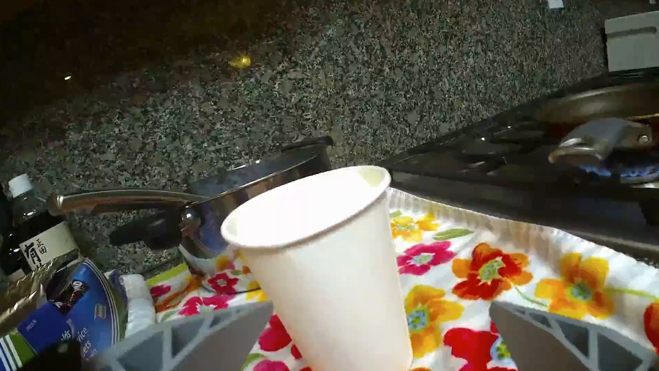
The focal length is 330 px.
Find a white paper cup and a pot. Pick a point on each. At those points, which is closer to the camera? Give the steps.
White paper cup: at (314, 237), depth ≈ 12.3 cm
Pot: at (189, 218), depth ≈ 28.2 cm
Depths: 12.3 < 28.2
Closer to the camera: white paper cup
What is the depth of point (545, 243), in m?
0.236
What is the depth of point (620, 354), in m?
0.066
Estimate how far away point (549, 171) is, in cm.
34.3
